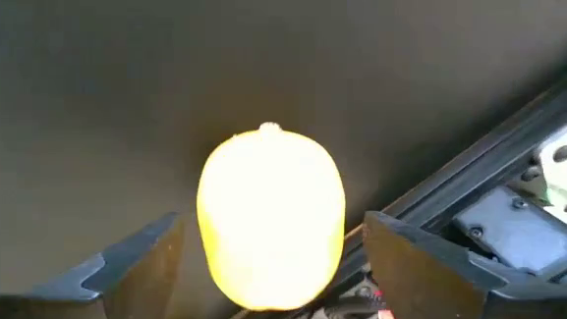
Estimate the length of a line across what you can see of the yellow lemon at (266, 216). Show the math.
Real size ≈ 5.0 cm
Endpoints: (197, 216), (344, 216)
Size in the image = 344 - 197 = 147 px
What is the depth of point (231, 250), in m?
0.101
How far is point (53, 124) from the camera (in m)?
0.118
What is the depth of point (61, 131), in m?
0.120
